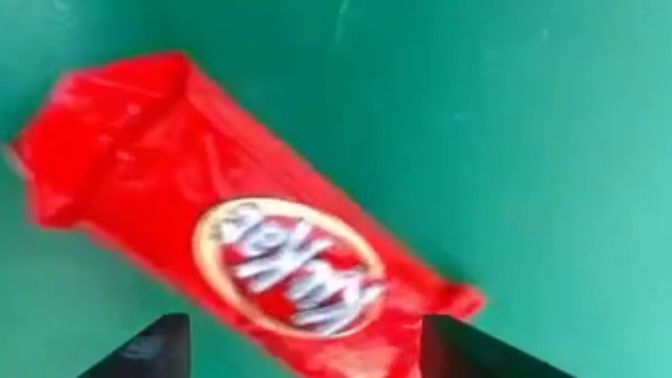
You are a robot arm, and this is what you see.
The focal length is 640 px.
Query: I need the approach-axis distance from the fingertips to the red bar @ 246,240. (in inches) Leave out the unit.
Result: 0.6
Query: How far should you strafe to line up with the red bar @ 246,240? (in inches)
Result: 0.5 to the left
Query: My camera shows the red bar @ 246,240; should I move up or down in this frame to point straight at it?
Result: up
